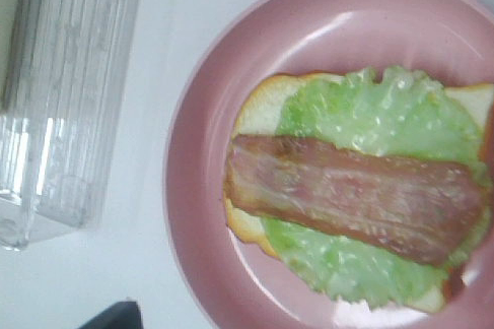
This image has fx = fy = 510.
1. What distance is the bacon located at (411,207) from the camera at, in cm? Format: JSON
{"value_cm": 22.9}
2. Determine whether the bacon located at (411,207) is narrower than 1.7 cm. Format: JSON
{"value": false}
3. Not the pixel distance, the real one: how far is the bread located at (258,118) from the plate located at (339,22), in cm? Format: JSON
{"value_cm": 6.3}
